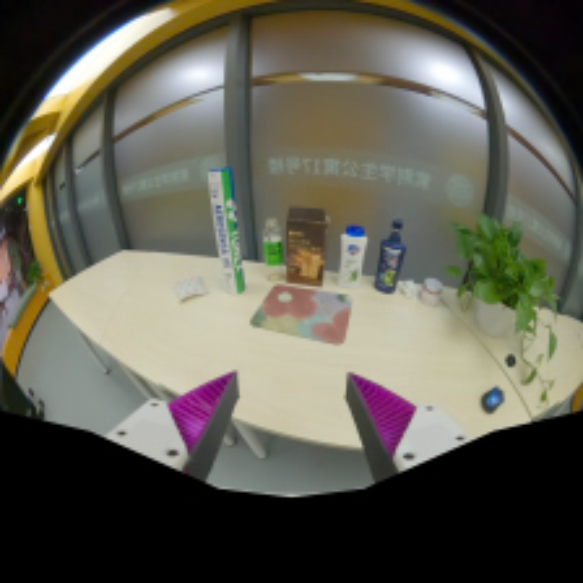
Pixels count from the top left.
Find the white bottle and give the pixel.

352,253

the depth at point 399,123 in centimetres?

54.0 cm

Distance from camera to point 222,396: does it exceed 20 cm? True or false?

false

Point to a dark blue bottle.

391,256

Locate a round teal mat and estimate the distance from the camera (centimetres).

not visible

Depth reading at the brown carton in centimetres?

67.1 cm

